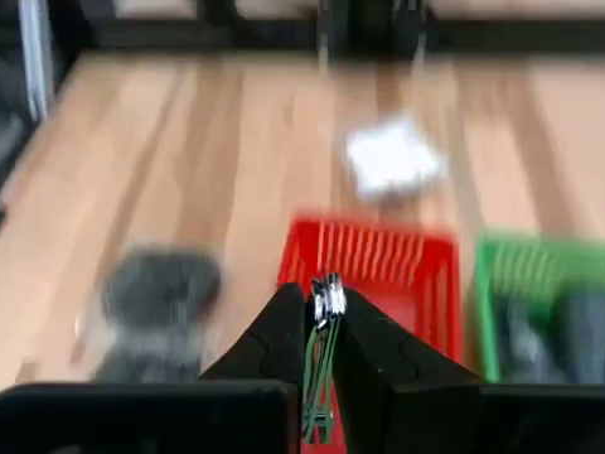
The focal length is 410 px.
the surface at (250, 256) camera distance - 34 cm
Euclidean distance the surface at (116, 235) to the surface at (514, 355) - 32 cm
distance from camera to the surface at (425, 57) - 49 cm
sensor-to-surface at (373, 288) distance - 32 cm
